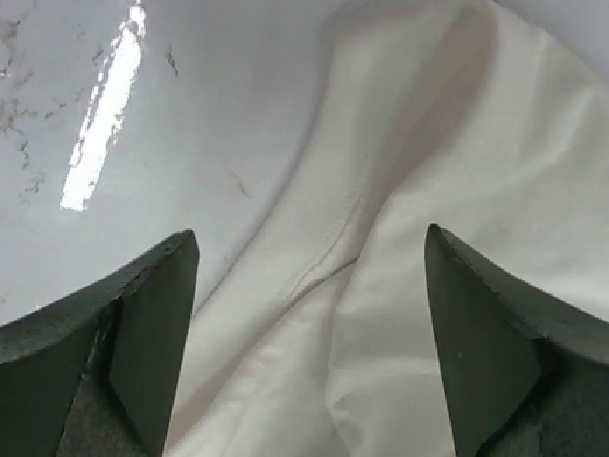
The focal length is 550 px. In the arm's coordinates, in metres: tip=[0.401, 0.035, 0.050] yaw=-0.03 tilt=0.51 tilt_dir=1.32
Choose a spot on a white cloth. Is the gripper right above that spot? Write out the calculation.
White cloth: at (461, 121)
Where the gripper would land: (295, 188)
Gap right in the picture ≈ 0.049 m
Gap up in the picture ≈ 0.025 m
Picture right, in the arm's axes = (cos(yaw), sin(yaw)) = (cos(-0.03), sin(-0.03)) = (1.000, -0.030)
Picture up, in the arm's axes = (-sin(yaw), cos(yaw)) = (0.030, 1.000)
Move = gap right * picture right + gap up * picture up = 0.049 * (1.000, -0.030) + 0.025 * (0.030, 1.000) = (0.050, 0.024) m
Target = tip + move = (0.401, 0.035) + (0.050, 0.024) = (0.451, 0.059) m
Distance to move = sqrt(0.050^2 + 0.024^2) = 0.055 m
Lined up (within 0.02 m)? 0.055 >= 0.02, so no
